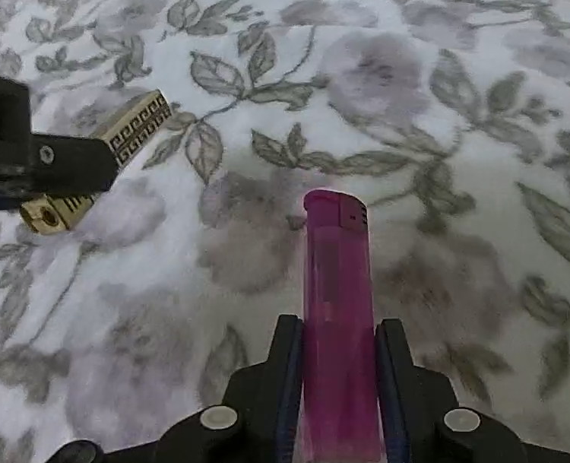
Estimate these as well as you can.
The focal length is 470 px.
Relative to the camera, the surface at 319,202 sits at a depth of 14.0 cm.
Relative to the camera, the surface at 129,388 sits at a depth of 17.5 cm.
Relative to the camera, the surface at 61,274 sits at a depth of 20.7 cm.
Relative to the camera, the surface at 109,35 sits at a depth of 31.7 cm.
